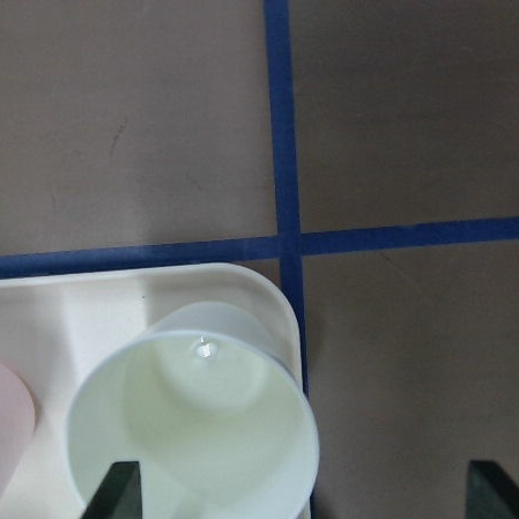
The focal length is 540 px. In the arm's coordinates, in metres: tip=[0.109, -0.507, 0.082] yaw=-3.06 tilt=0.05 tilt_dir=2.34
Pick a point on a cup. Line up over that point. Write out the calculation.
Cup: pixel (199, 401)
Spot straight below the gripper: (306, 460)
Error right in the picture ≈ -0.042 m
Error up in the picture ≈ -0.010 m (as if seen from straight overhead; perspective puts the point's pixel above the landing spot)
Picture right, in the arm's axes = (cos(yaw), sin(yaw)) = (cos(-3.06), sin(-3.06)) = (-0.997, -0.082)
Picture up, in the arm's axes = (-sin(yaw), cos(yaw)) = (0.082, -0.997)
Move = error right × picture right + error up × picture up = -0.042 × (-0.997, -0.082) + (-0.010) × (0.082, -0.997) = (0.041, 0.013) m
Goal = tip + move = (0.109, -0.507) + (0.041, 0.013) = (0.150, -0.494) m
Distance to move = √(0.041² + 0.013²) = 0.043 m
Lined up before the move (within 0.02 m)? 0.043 ≥ 0.02, so no
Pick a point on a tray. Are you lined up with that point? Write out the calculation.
Tray: pixel (52, 326)
Spot straight below the gripper: (306, 460)
Error right in the picture ≈ -0.104 m
Error up in the picture ≈ 0.029 m
Picture right, in the arm's axes = (cos(yaw), sin(yaw)) = (cos(-3.06), sin(-3.06)) = (-0.997, -0.082)
Picture up, in the arm's axes = (-sin(yaw), cos(yaw)) = (0.082, -0.997)
Move = error right × picture right + error up × picture up = -0.104 × (-0.997, -0.082) + 0.029 × (0.082, -0.997) = (0.106, -0.020) m
Goal = tip + move = (0.109, -0.507) + (0.106, -0.020) = (0.215, -0.527) m
Distance to move = √(0.106² + (-0.020)²) = 0.108 m
Lined up (within 0.02 m)? 0.108 ≥ 0.02, so no
